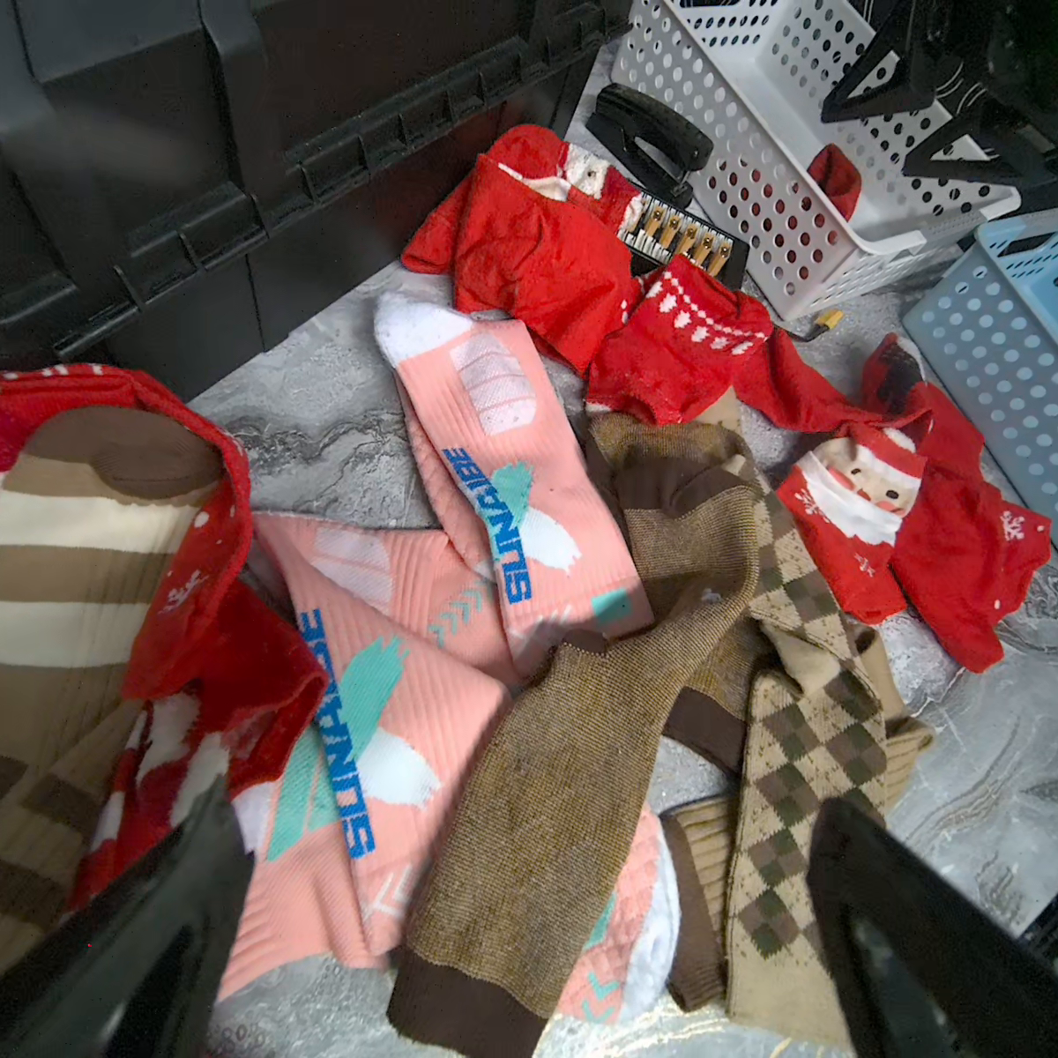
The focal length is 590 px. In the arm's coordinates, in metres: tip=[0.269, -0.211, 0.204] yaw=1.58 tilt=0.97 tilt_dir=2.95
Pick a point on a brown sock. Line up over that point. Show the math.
Brown sock: at (510, 901)
Spot straight below the gripper: (416, 830)
Gap right in the image ≈ 0.038 m
Gap up in the image ≈ -0.023 m
Image right, in the arm's axes = (cos(yaw), sin(yaw)) = (cos(1.58), sin(1.58)) = (-0.009, 1.000)
Image up, in the arm's axes = (-sin(yaw), cos(yaw)) = (-1.000, -0.009)
Move = gap right × image right + gap up × image up = 0.038 × (-0.009, 1.000) + (-0.023) × (-1.000, -0.009) = (0.023, 0.038) m
New position = tip + move = (0.269, -0.211) + (0.023, 0.038) = (0.292, -0.173) m
Distance to move = √(0.023² + 0.038²) = 0.044 m
Lined up to begin with (within 0.02 m)? 0.044 ≥ 0.02, so no
